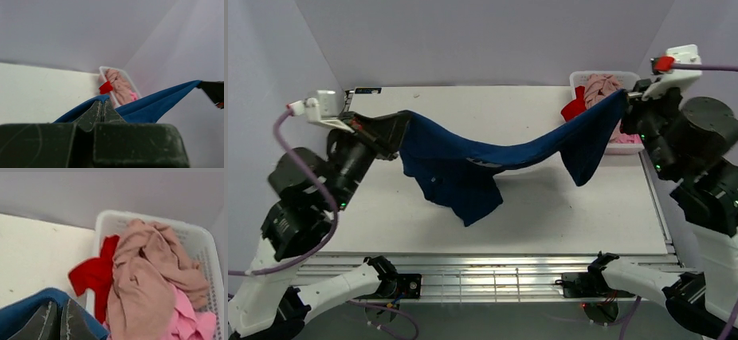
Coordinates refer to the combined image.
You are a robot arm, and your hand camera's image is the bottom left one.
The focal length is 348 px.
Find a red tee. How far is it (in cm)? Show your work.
Position in the image: (92, 276)
Opposite edges: (69, 272), (112, 279)
Span in the image = √((112 - 69)² + (279 - 272)²) = 44 px
Actual span ≈ 8.5 cm
Depth = focal length × actual span / span in the image = 348 × 8.5 / 44 = 67.2 cm
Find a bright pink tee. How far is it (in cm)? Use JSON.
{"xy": [185, 334], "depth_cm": 63.1}
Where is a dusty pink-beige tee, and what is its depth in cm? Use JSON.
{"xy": [150, 285], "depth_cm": 64.7}
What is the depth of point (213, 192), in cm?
75.2
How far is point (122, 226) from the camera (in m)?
0.775
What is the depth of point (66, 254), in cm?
81.8
